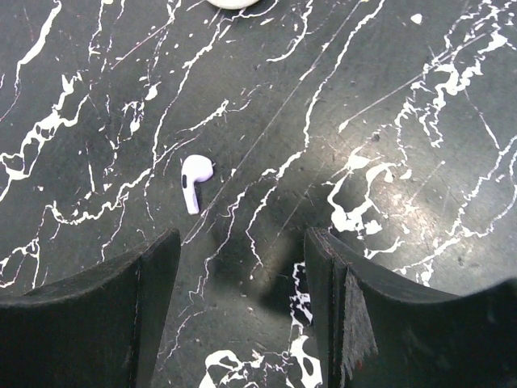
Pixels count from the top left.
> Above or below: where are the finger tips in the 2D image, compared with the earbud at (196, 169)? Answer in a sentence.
The finger tips appear below the earbud at (196, 169) in the 2D image.
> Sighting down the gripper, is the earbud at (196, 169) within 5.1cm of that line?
Yes
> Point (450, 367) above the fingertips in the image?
No.
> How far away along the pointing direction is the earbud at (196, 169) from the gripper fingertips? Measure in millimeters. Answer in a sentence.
Along the gripper's pointing direction, the earbud at (196, 169) lies ahead of the fingertips by 39mm.
